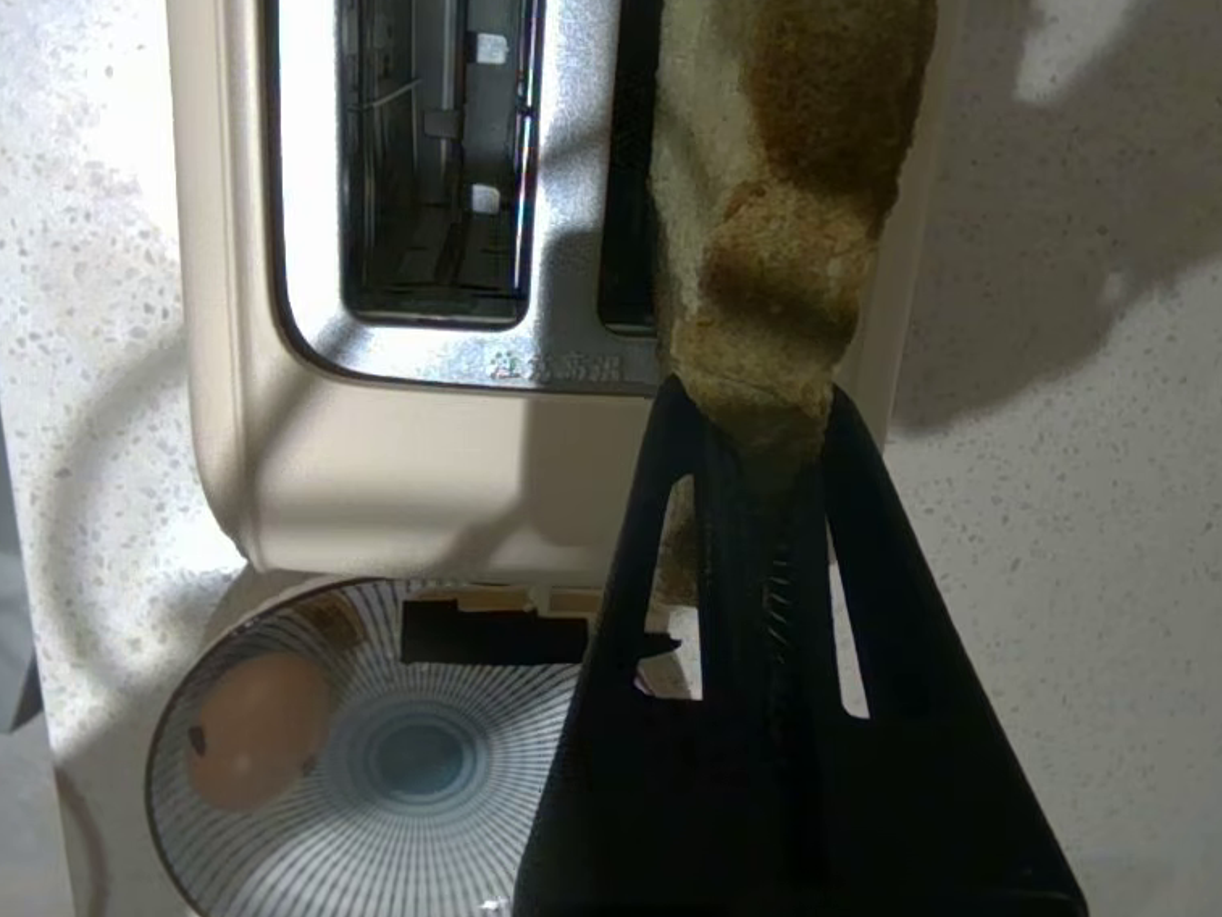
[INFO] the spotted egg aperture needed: 41 mm
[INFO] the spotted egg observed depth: 337 mm
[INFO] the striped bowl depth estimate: 378 mm
